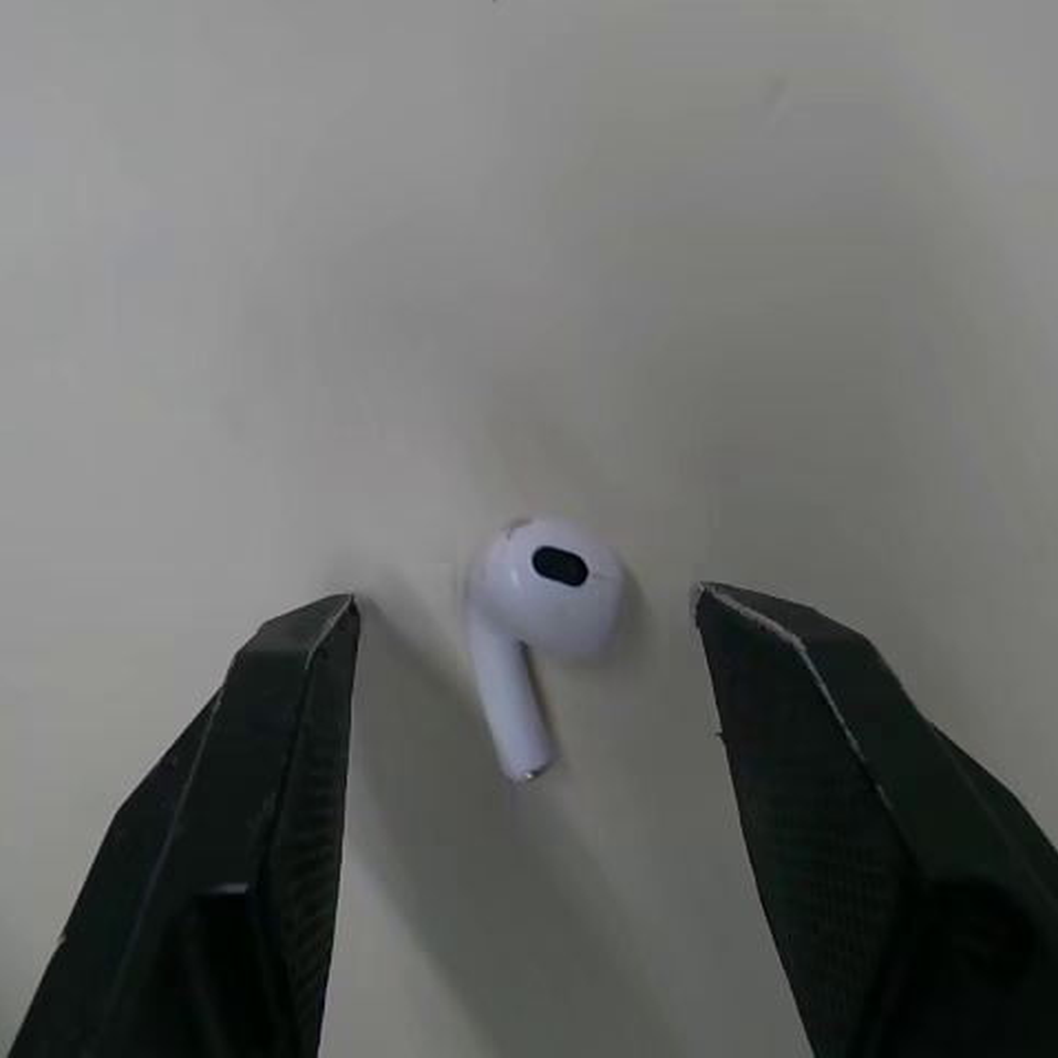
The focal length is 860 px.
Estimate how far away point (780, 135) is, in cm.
9.8
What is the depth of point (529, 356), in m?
0.100
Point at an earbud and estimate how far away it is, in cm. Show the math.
Position in the image: (542, 584)
Edge pixels: (486, 715), (576, 526)
Apparent size = √((576 - 486)² + (715 - 526)²) = 209 px
Physical size ≈ 2.5 cm
Distance from the camera = focal length · physical size / apparent size = 860 · 2.5 / 209 = 10.3 cm
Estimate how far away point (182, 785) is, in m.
0.068
